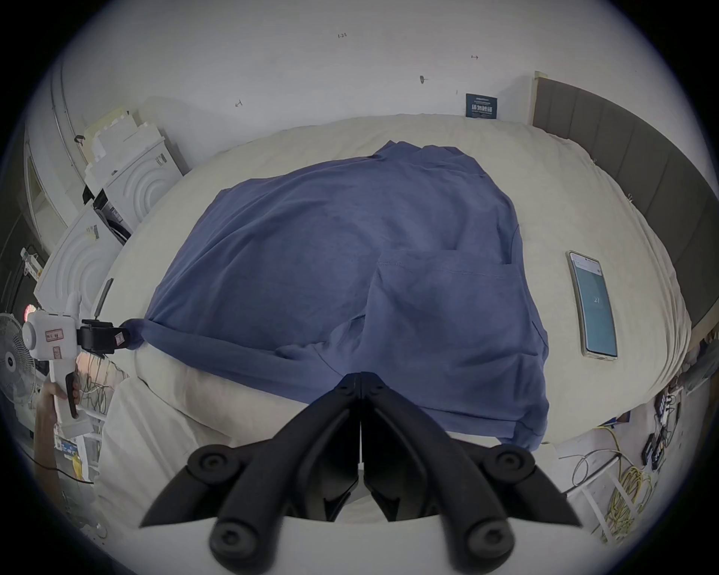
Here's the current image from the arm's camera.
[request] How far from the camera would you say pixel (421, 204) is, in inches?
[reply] 12.1
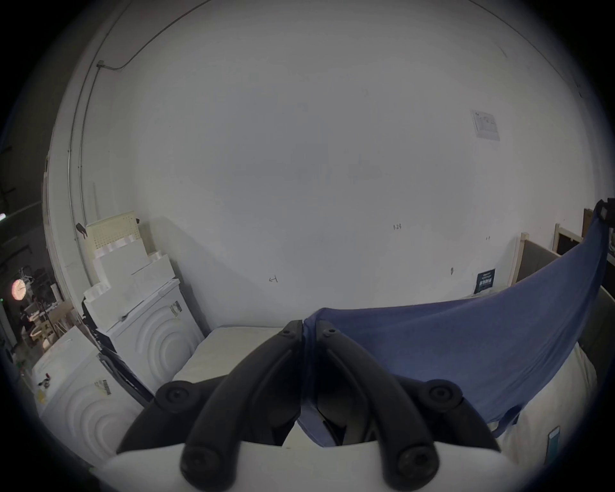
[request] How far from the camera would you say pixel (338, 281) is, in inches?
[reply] 35.1
